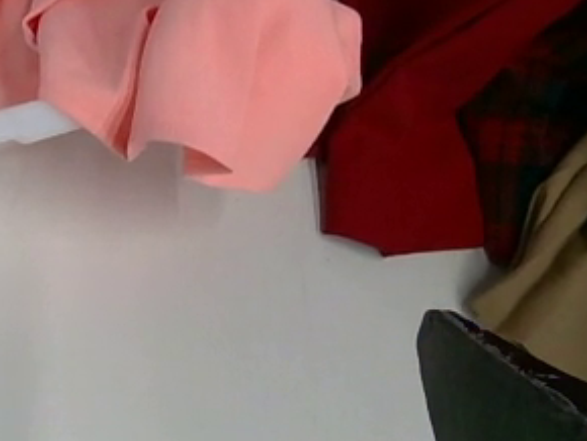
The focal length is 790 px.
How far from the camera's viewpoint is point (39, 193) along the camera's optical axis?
40.5 centimetres

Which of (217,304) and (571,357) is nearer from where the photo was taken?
(217,304)

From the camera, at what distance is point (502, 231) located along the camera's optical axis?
1.828 ft

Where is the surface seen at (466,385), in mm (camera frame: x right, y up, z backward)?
(27, -26, -129)

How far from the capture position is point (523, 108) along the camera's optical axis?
21.63 inches

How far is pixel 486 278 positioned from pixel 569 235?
0.06 m

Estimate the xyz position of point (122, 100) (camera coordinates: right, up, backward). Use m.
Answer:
(-0.071, 0.050, -0.324)

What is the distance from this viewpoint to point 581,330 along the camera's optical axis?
54.6 cm

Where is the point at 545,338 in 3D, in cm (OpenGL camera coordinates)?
(16.1, -7.7, -53.1)

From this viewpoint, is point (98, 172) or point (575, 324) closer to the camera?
point (98, 172)

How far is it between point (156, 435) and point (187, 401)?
0.082ft

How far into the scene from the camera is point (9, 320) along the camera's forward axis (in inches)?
14.53

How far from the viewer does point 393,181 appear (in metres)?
0.52

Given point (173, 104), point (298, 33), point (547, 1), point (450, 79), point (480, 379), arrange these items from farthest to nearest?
1. point (450, 79)
2. point (547, 1)
3. point (298, 33)
4. point (173, 104)
5. point (480, 379)

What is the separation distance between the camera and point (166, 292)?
1.382 feet

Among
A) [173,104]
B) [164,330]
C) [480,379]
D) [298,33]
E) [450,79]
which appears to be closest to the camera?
[480,379]

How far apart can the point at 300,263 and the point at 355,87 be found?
0.384ft

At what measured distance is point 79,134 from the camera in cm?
43.3

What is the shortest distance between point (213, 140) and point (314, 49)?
8.5 cm

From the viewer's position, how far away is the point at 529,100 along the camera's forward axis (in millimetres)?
547

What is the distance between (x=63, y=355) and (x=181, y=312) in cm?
7.0

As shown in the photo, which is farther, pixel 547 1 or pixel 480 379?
pixel 547 1

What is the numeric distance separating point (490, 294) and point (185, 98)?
0.948 ft
